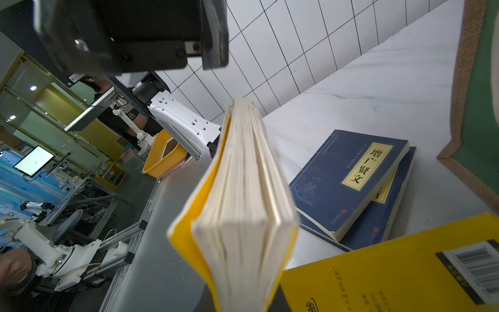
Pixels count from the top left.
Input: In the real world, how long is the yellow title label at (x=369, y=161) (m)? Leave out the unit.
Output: 0.091
